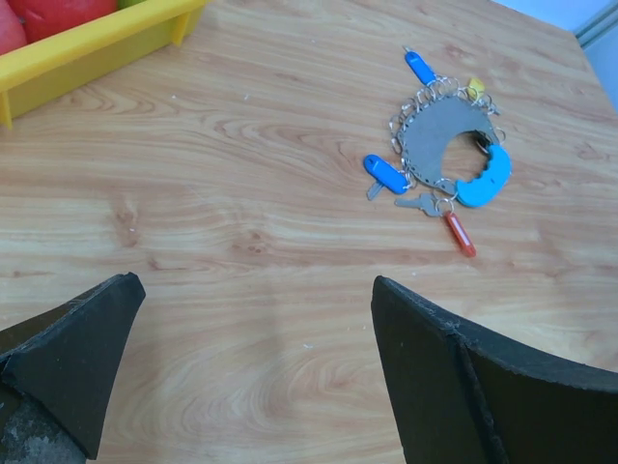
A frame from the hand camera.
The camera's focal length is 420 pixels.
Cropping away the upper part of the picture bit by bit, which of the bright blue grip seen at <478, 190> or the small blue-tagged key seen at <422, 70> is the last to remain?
the bright blue grip
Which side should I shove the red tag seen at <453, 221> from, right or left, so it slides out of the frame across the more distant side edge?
right
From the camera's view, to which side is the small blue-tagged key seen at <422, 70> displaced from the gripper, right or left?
right
